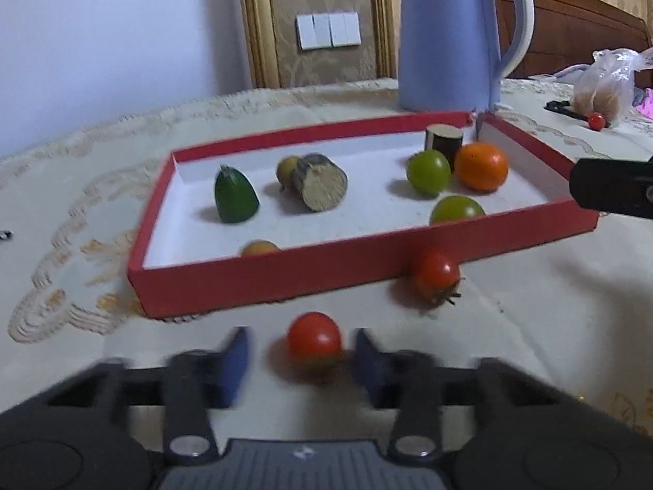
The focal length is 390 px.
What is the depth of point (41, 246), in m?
0.282
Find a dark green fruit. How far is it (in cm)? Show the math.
Location: (235, 198)
Opposite edges: (226, 165), (243, 221)
Size in the image = √((243 - 226)² + (221 - 165)²) = 59 px
Physical size ≈ 4.2 cm
Depth = focal length × physical size / size in the image = 390 × 4.2 / 59 = 27.8 cm
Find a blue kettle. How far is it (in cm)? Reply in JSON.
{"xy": [450, 65], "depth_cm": 43.0}
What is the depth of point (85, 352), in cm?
17.8
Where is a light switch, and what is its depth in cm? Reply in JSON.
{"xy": [307, 35], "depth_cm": 87.1}
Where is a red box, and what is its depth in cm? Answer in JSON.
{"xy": [200, 284], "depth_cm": 18.8}
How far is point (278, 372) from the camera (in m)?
0.164
